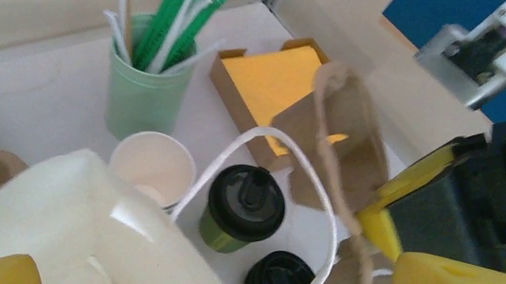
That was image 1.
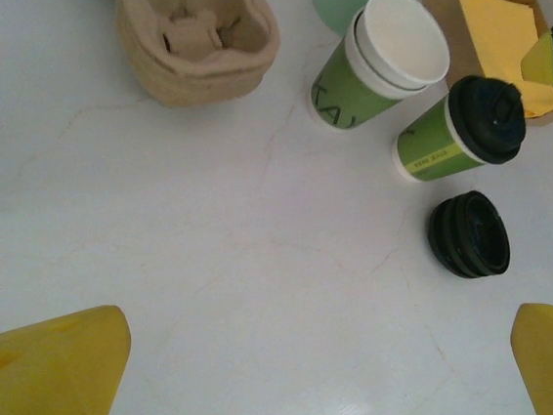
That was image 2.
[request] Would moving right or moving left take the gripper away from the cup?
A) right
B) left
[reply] B) left
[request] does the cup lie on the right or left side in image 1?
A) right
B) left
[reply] B) left
